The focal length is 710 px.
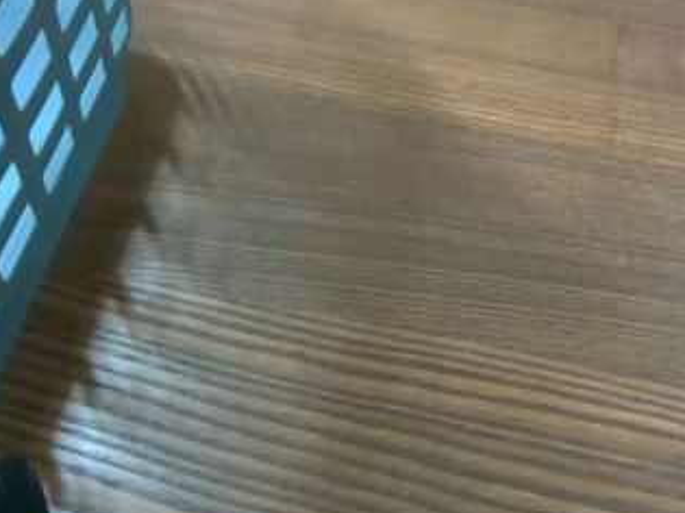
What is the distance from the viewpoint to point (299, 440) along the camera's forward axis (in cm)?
26.5

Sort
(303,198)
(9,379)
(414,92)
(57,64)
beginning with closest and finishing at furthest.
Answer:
(57,64) < (9,379) < (303,198) < (414,92)

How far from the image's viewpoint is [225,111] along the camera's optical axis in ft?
1.143

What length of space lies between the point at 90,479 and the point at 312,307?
10.1cm

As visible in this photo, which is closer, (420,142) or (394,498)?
(394,498)

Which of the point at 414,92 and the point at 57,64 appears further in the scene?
the point at 414,92

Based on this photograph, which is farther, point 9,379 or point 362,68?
point 362,68

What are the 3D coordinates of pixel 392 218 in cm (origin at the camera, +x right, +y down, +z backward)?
(2.3, -1.7, -31.7)

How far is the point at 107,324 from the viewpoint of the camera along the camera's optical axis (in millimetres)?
288

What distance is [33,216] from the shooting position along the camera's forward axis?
0.851 ft

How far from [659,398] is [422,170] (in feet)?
0.475

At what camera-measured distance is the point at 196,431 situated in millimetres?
266

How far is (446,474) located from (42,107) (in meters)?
0.190

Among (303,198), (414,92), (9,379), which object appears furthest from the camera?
(414,92)

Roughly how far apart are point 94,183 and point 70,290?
5.4 centimetres

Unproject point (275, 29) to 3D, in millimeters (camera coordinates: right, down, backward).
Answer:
(-35, -121, -380)

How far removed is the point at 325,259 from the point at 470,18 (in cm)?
17.9

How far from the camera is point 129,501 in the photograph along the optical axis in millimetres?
253

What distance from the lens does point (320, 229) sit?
1.029 feet

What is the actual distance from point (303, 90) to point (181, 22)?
0.080 meters

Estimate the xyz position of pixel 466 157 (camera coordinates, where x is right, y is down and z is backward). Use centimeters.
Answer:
(6.0, -4.8, -33.7)

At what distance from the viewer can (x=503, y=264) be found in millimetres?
306

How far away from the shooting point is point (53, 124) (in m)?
0.255
